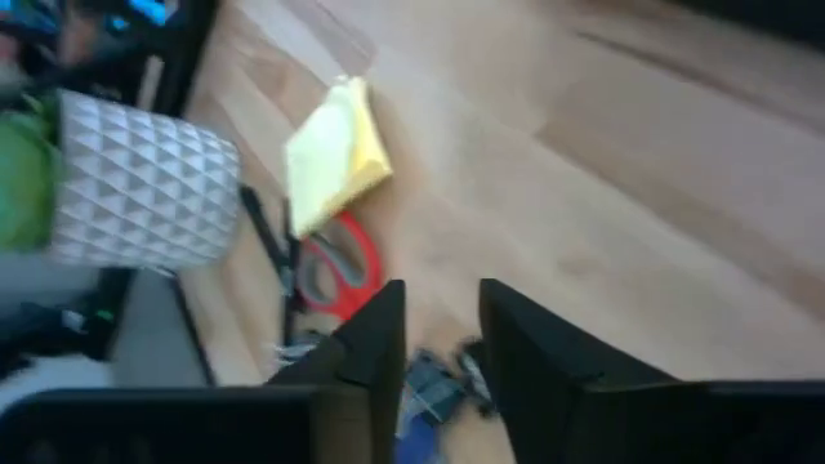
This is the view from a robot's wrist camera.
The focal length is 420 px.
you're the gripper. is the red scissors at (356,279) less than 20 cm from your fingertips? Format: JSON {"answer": true}
